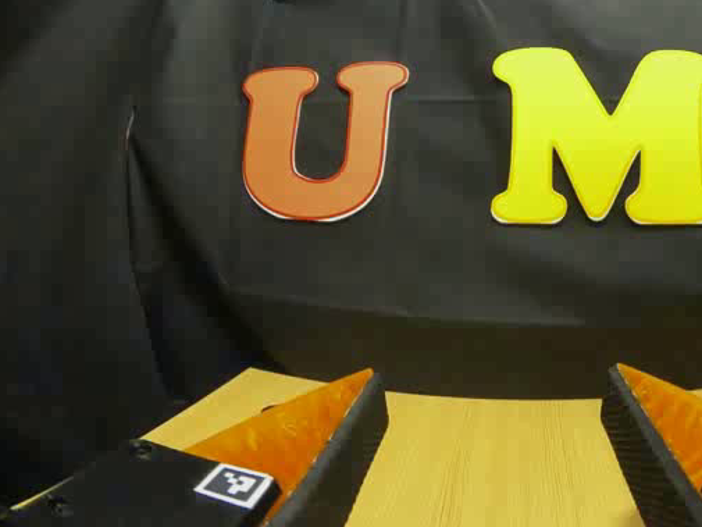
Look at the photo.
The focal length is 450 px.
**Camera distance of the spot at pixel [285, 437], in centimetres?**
11.5cm from the camera.

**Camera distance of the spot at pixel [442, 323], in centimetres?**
63.2cm from the camera.

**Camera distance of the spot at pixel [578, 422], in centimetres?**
52.8cm from the camera.

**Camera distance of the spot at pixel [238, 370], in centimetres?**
80.5cm from the camera.

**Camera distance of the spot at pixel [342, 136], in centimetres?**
66.7cm from the camera.

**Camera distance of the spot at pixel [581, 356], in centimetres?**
56.9cm from the camera.

